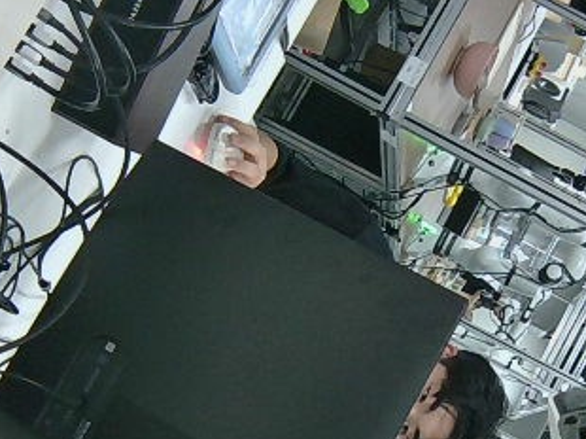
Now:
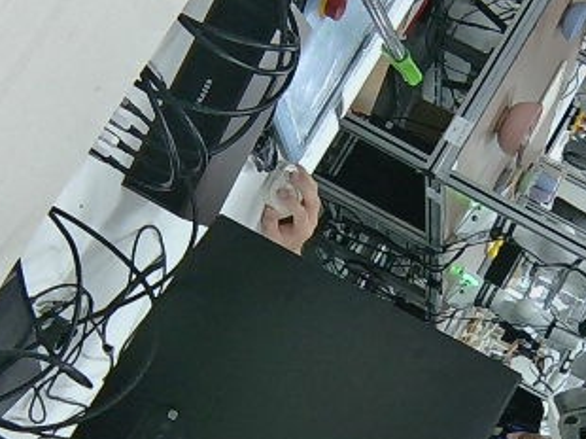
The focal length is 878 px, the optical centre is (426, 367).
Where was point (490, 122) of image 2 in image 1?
[445, 62]
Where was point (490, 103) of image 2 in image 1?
[445, 42]
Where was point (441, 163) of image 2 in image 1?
[395, 104]
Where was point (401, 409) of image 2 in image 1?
[346, 337]
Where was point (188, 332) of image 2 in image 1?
[124, 261]
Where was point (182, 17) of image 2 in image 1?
out of view
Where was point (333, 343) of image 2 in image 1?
[275, 270]
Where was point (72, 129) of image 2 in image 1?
out of view
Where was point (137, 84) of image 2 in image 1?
out of view
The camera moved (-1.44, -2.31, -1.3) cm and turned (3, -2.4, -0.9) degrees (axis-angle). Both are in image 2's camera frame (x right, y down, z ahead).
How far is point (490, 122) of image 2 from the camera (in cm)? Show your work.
Match in image 1: (445, 62)
Lens distortion: small
With the camera's turn undone = (445, 62) rotated by (-3, 2.4, 0.9) degrees = (486, 113)
Parallax in y = 113 - 122 = -9 px, too small to triangulate
Depth: about 255.2 cm
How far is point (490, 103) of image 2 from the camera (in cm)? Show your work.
Match in image 1: (445, 42)
Lens distortion: small
With the camera's turn undone = (445, 42) rotated by (-3, 2.4, 0.9) degrees = (486, 93)
Parallax in y = 93 - 103 = -10 px
Pixels from centre = 93 - 367 = -274 px
Depth = (focal length * move down - pixels from centre * move ahead) / parallax = (878 * (-2.31) - (-274) * (-1.3)) / (-10) = (-2028.18 - 356.2) / (-10) = -2384.38 / (-10) = 238.4 cm
